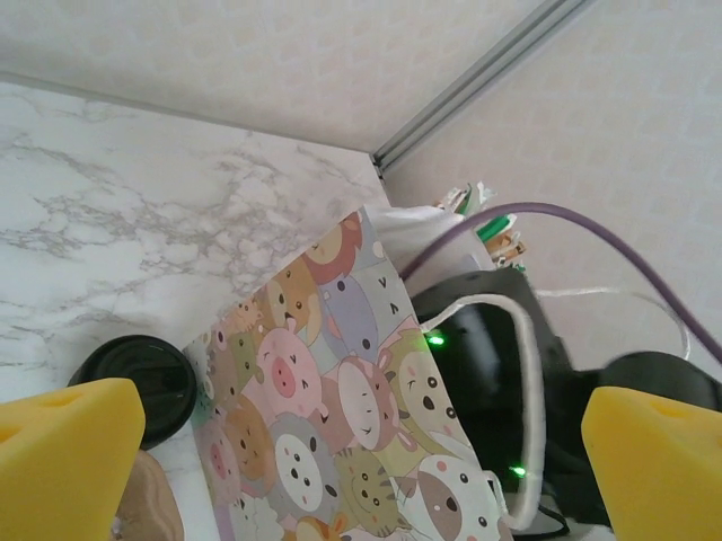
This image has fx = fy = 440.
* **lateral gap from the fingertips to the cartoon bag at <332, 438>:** left 1.8 cm
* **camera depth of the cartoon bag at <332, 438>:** 25.0 cm
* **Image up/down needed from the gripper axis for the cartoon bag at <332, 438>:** down
